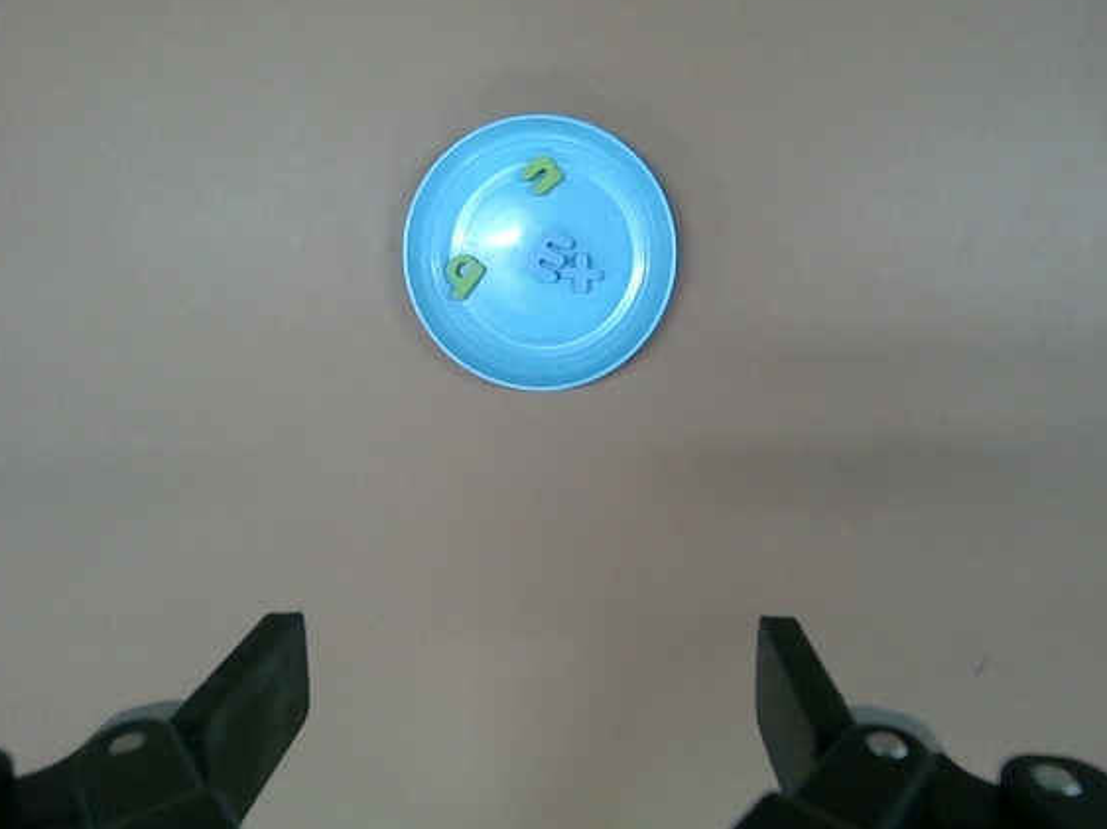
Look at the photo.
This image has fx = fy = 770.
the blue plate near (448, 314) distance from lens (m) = 0.574
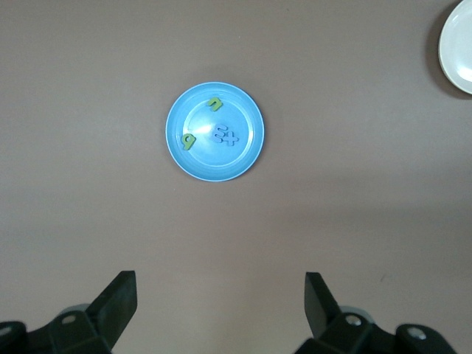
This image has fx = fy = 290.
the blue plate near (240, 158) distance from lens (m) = 0.594
